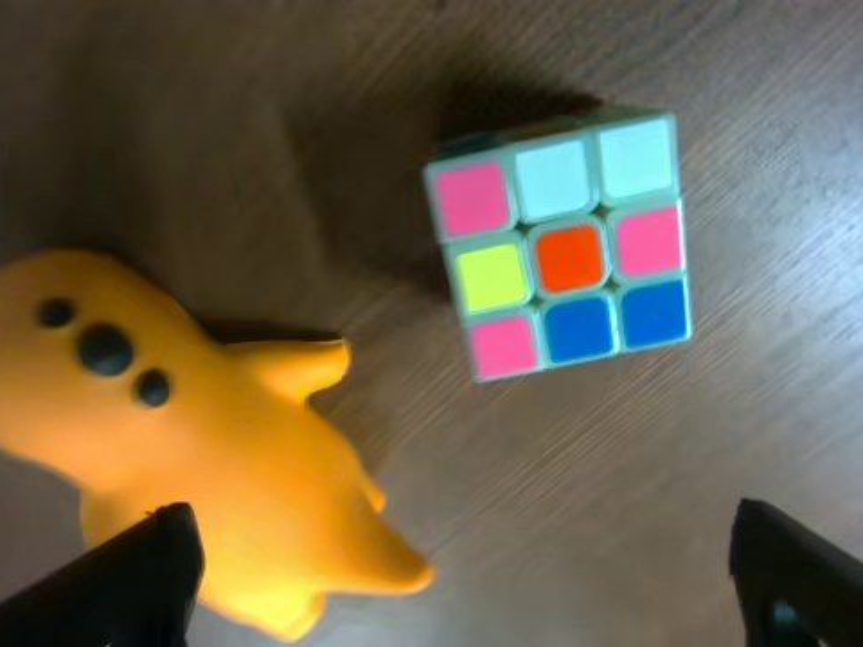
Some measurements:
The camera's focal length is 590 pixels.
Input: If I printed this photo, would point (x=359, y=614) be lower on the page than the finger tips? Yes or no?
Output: Yes.
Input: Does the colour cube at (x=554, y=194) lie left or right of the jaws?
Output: Right, as far as I can tell.
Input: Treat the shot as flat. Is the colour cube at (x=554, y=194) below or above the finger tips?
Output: The colour cube at (x=554, y=194) appears above the finger tips in the shot.
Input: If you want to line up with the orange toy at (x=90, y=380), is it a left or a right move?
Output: Left, no doubt.
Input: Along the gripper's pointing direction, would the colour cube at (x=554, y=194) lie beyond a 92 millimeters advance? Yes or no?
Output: No.
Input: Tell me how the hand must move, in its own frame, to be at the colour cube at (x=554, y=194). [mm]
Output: The gripper should go 23 millimeters right, 42 millimeters up and 60 millimeters forward.
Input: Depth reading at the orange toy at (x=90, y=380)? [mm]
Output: Approximately 144 millimeters.
